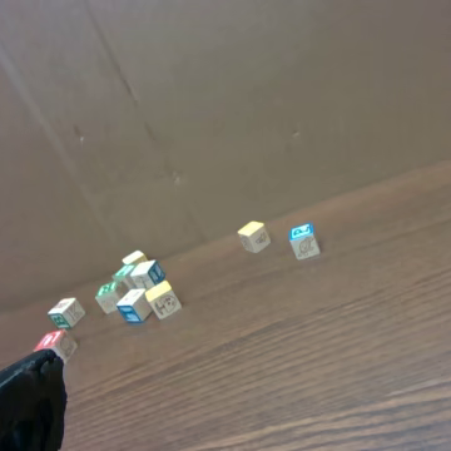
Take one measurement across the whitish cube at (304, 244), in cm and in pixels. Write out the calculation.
True span ≈ 3.8 cm
Endpoints: (300, 226), (307, 256)
Apparent span = √((307 − 300)² + (256 − 226)²) = 31 px
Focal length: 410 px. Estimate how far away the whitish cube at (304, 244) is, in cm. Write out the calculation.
Depth = focal length × true span ÷ apparent span = 410 × 3.8 ÷ 31 = 50.3 cm
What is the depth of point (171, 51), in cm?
53.9
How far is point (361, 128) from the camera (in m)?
0.588
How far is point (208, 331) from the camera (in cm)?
43.5
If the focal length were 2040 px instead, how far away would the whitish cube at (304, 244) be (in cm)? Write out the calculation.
Depth = focal length × true span ÷ apparent span = 2040 × 3.8 ÷ 31 = 250.1 cm
